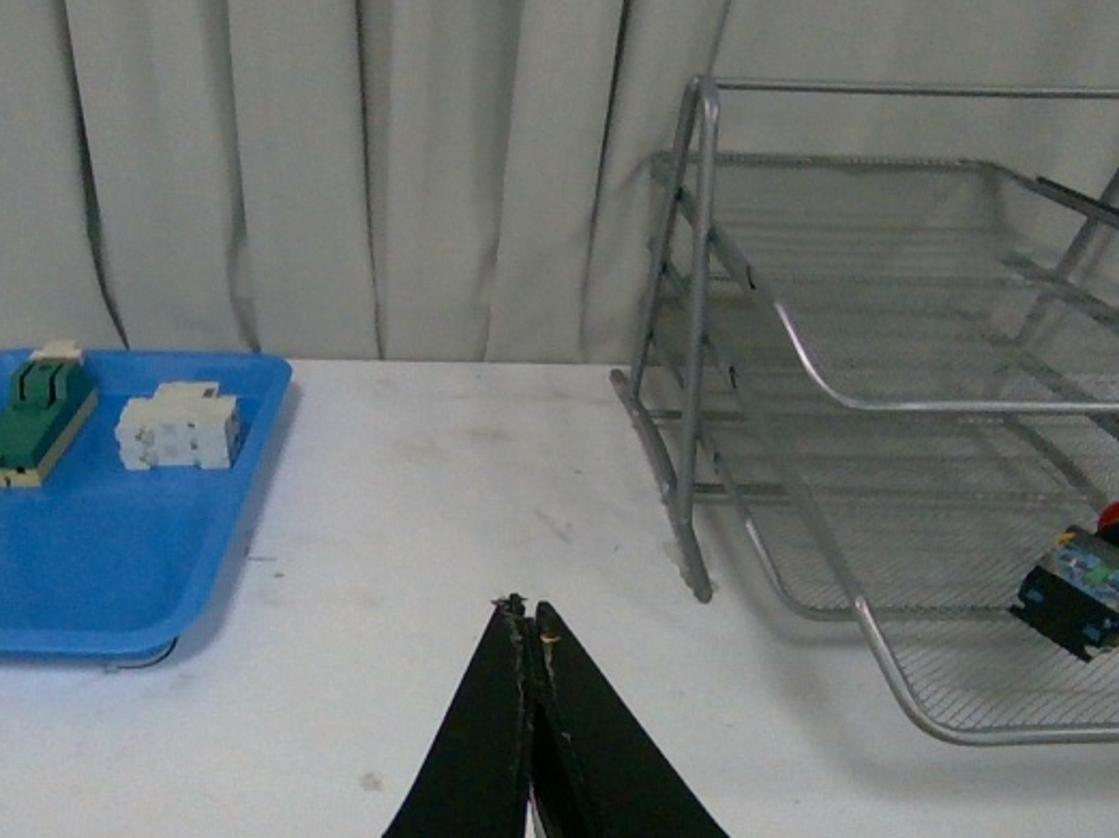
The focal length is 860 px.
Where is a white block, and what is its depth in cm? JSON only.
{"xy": [181, 427], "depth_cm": 58.6}
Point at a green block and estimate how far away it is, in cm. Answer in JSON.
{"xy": [33, 419], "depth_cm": 60.8}
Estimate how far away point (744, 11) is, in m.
0.583
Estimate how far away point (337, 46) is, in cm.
59.4
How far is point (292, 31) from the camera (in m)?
0.585
